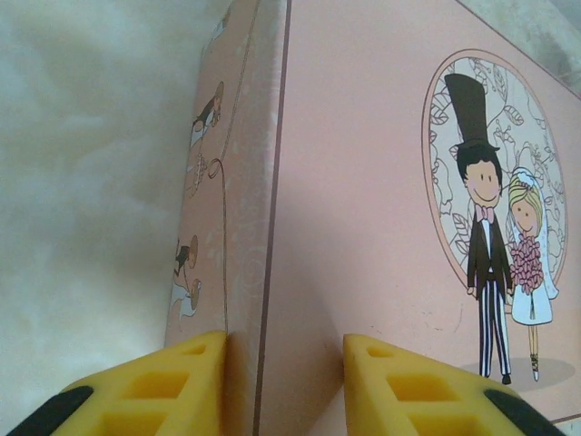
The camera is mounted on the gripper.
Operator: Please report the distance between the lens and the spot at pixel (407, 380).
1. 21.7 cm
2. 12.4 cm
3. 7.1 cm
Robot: 3. 7.1 cm
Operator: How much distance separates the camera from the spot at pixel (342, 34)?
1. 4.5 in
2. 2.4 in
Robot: 1. 4.5 in
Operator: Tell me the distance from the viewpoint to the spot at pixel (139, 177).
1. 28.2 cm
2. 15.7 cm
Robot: 2. 15.7 cm
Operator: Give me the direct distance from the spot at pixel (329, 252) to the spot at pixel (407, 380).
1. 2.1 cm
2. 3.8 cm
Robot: 2. 3.8 cm
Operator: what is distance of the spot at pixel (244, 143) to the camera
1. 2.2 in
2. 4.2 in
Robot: 2. 4.2 in
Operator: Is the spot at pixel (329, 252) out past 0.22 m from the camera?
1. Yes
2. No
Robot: 2. No
